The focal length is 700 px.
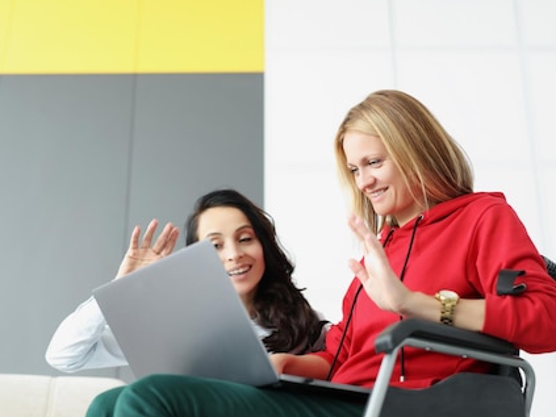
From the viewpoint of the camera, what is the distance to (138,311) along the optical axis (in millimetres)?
1277

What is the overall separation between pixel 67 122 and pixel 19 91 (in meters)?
0.27

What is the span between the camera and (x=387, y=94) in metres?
1.60

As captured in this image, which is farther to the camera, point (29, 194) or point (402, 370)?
point (29, 194)

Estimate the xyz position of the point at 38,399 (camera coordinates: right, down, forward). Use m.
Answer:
(-0.72, 0.58, 2.16)

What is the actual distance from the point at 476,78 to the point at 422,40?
30cm

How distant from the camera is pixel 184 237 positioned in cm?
276

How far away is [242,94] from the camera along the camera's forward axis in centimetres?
306

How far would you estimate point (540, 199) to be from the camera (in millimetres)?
2885

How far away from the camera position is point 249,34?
3.15 meters

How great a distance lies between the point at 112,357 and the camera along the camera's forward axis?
208 centimetres

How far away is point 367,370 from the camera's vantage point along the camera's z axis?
1.37 meters

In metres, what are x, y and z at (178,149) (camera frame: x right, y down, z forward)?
(-0.42, -0.25, 2.98)

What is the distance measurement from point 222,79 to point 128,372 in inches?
51.1

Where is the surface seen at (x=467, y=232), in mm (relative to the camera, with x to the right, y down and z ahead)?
(379, 47, 1379)

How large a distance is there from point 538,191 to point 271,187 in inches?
44.3

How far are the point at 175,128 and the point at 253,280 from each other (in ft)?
3.92

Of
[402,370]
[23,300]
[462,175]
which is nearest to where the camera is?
[402,370]

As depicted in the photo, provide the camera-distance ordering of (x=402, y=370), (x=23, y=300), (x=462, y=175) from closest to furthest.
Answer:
(x=402, y=370) < (x=462, y=175) < (x=23, y=300)

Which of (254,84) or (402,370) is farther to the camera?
(254,84)

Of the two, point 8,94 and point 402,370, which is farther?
point 8,94

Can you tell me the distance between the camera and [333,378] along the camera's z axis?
149cm

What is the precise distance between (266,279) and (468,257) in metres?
0.88
